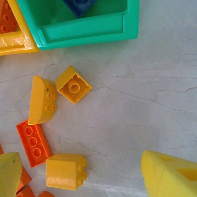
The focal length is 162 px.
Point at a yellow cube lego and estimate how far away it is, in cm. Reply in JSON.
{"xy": [65, 170], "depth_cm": 18.3}
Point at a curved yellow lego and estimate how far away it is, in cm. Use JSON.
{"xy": [42, 100], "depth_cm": 19.9}
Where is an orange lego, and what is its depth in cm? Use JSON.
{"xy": [3, 18], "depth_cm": 22.8}
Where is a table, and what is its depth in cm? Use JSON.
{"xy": [153, 94], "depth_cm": 18.7}
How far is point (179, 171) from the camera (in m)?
0.067
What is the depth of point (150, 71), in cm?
19.0
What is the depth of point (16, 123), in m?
0.248
